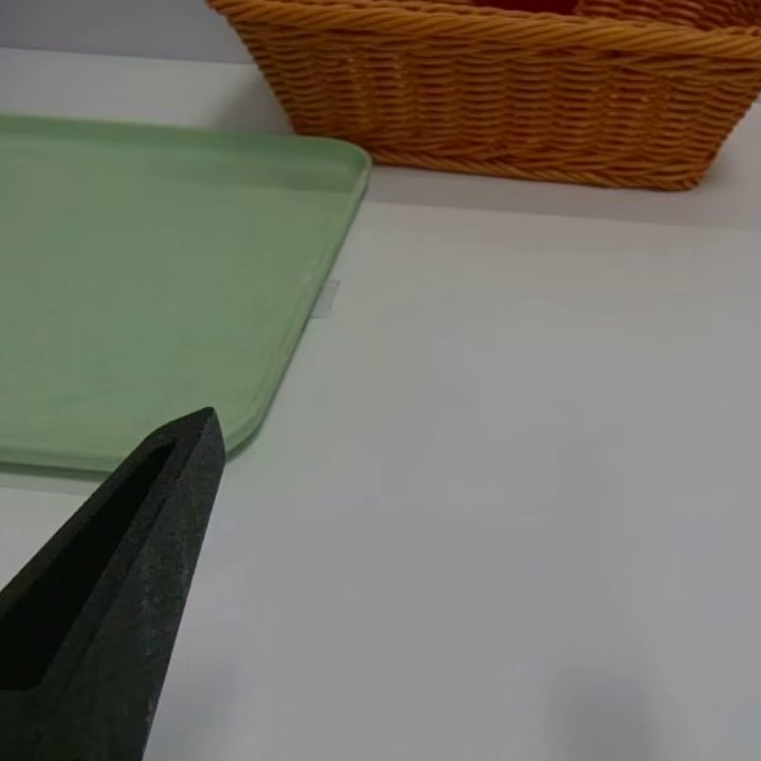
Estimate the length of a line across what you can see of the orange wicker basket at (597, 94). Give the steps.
Real span ≈ 24.3 cm
Opposite edges: (275, 94), (757, 94)
Apparent span = 757 - 275 = 482 px
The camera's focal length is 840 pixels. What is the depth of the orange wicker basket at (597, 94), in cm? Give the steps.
Distance from the camera = focal length * real span / apparent span = 840 * 24.3 / 482 = 42.3 cm
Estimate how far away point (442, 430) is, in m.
0.294
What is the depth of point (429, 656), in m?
0.225
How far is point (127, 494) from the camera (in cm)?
9.8
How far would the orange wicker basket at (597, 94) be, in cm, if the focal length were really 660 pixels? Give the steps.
Distance from the camera = focal length * real span / apparent span = 660 * 24.3 / 482 = 33.3 cm
